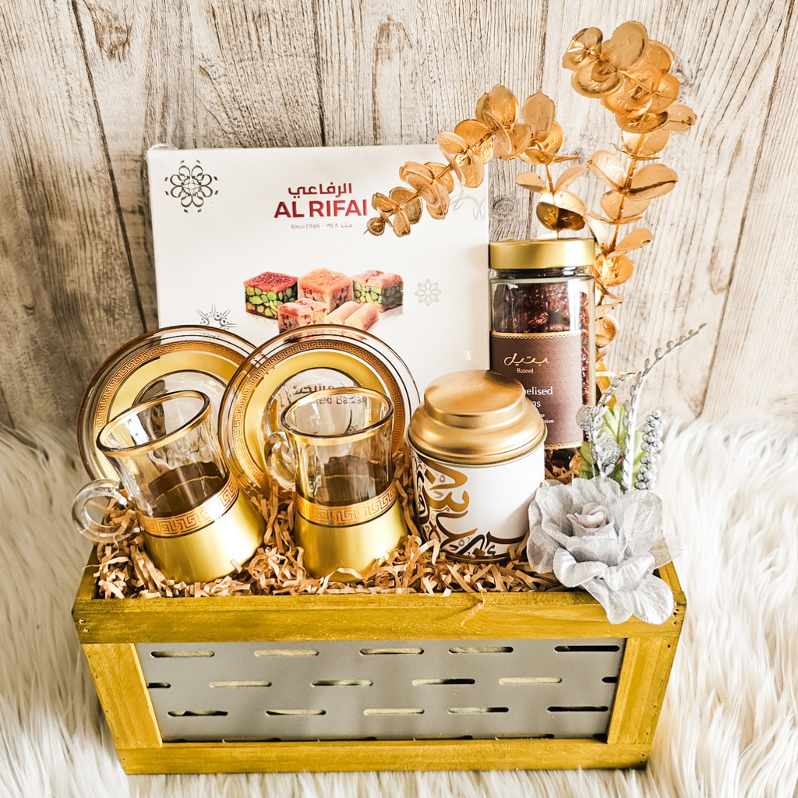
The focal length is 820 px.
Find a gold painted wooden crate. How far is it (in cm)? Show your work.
Location: (365, 622)
Edge pixels: (92, 669), (666, 679)
Size in the image = √((666 - 92)² + (679 - 669)²) = 574 px
Real size ≈ 29.7 cm
Distance = focal length × real size / size in the image = 820 × 29.7 / 574 = 42.4 cm
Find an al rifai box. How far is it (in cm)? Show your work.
Location: (318, 250)
Edge pixels: (153, 206), (485, 293)
Size in the image = √((485 - 153)² + (293 - 206)²) = 343 px
Real size ≈ 22.7 cm
Distance = focal length × real size / size in the image = 820 × 22.7 / 343 = 54.3 cm
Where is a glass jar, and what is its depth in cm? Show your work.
Location: (546, 331)
Edge pixels: (534, 241), (564, 467)
Size in the image = √((564 - 534)² + (467 - 241)²) = 228 px
Real size ≈ 13.7 cm
Distance = focal length × real size / size in the image = 820 × 13.7 / 228 = 49.3 cm
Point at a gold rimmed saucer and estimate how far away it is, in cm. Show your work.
Location: (299, 378)
Edge pixels: (220, 429), (392, 350)
Size in the image = √((392 - 220)² + (429 - 350)²) = 189 px
Real size ≈ 11.7 cm
Distance = focal length × real size / size in the image = 820 × 11.7 / 189 = 50.8 cm
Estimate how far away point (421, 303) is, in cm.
55.1
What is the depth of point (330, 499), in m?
0.442
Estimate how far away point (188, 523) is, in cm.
43.5
